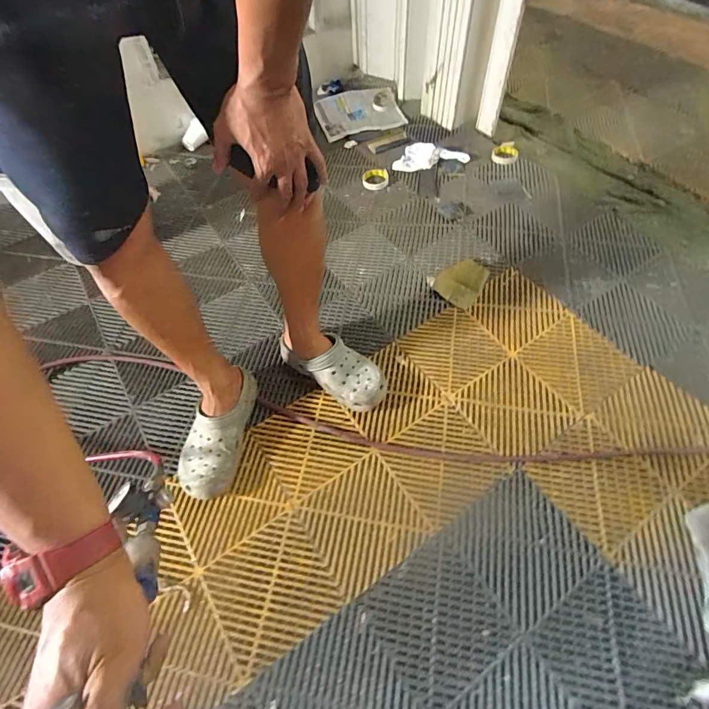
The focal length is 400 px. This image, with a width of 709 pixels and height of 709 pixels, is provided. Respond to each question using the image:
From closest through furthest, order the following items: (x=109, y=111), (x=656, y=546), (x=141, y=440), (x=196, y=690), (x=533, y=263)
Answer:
(x=109, y=111) < (x=196, y=690) < (x=656, y=546) < (x=141, y=440) < (x=533, y=263)

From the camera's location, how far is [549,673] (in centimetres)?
62.8

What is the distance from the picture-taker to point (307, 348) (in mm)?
879

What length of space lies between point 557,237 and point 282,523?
3.448ft

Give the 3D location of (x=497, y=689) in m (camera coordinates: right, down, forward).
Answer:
(0.223, 0.523, 0.620)

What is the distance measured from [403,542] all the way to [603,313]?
29.24 inches

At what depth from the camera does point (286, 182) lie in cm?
54.7

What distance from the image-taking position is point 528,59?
64.13 inches

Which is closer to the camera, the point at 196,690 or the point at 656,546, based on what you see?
the point at 196,690

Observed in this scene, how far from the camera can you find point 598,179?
1.255 m

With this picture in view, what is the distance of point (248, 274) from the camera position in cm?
112.9

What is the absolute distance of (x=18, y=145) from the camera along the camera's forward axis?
0.433 m

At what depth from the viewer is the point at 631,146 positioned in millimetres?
1340

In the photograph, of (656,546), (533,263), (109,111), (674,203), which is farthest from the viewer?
(674,203)

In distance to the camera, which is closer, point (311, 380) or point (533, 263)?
point (311, 380)

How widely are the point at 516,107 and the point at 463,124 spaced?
33.8 cm

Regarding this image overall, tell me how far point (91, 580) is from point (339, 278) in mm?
912

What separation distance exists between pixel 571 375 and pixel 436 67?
3.408 ft

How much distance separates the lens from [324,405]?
2.972 ft

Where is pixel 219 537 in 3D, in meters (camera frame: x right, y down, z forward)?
(-0.263, 0.356, 0.772)

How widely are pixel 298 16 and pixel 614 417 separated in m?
0.893

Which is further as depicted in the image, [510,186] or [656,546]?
[510,186]

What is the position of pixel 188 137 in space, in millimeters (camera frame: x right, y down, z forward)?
(-609, -793, 1452)
